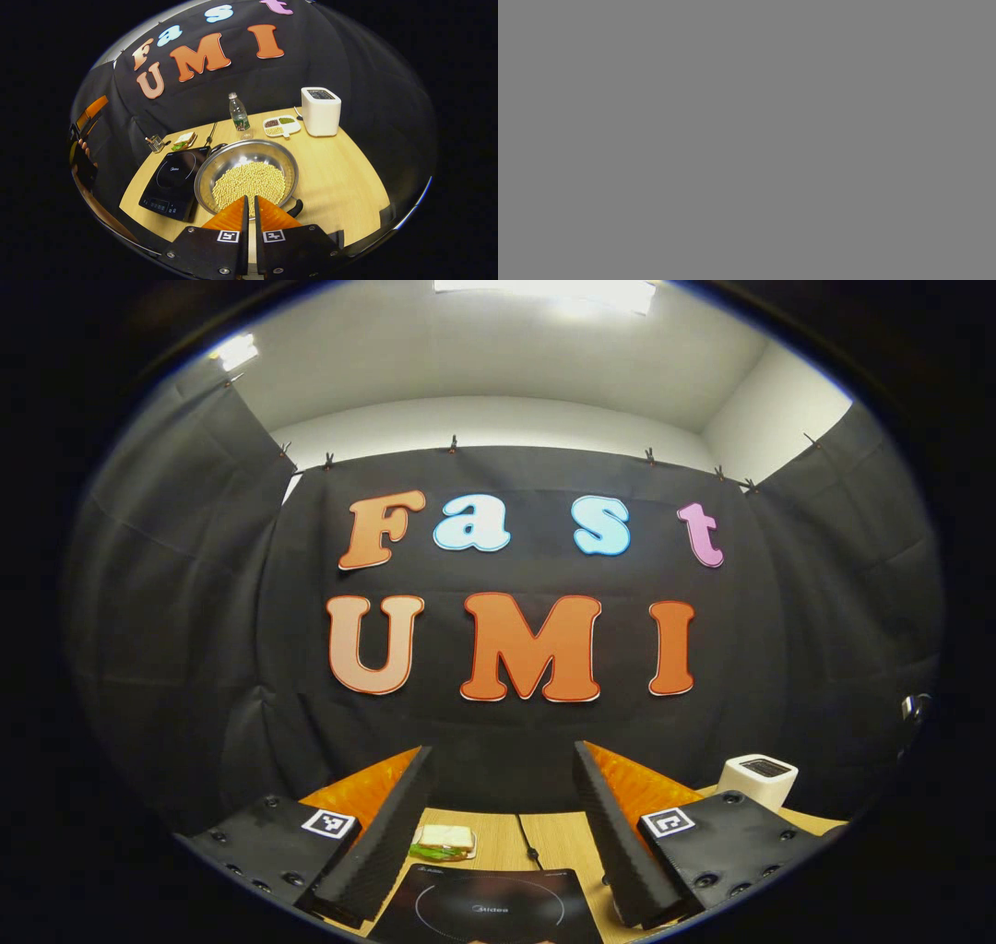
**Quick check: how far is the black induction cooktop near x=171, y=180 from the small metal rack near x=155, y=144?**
approx 14.3 inches

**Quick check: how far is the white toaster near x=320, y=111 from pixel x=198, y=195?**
approx 16.4 inches

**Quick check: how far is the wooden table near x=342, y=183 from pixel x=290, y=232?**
approx 10.4 inches

